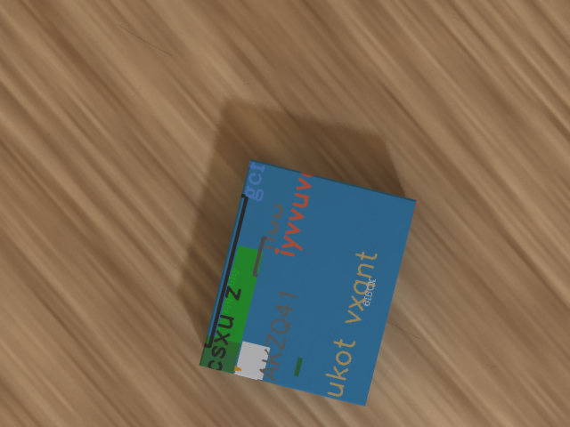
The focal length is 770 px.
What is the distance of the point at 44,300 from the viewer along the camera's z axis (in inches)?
13.23

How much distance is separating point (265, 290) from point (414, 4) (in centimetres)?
14.1

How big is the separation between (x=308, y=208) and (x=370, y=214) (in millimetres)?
25

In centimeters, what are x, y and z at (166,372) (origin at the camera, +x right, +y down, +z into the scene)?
(-5.2, 7.0, 33.6)

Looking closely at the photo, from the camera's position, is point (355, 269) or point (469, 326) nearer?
point (355, 269)

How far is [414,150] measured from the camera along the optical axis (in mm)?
335

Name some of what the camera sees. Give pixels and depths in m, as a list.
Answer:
- box [307,282]: 0.310 m

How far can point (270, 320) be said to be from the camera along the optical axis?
31.0cm

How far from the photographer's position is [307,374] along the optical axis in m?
0.310

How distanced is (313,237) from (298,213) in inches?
0.46

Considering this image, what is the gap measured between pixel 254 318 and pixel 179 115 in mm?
96

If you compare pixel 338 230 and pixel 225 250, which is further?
pixel 225 250

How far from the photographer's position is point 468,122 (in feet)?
1.099

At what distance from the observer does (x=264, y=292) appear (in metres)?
0.310

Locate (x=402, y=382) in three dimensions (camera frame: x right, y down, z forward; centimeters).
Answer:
(5.1, 7.4, 33.6)

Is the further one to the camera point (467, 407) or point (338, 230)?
point (467, 407)

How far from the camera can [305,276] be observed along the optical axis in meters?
0.310

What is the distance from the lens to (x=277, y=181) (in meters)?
0.309
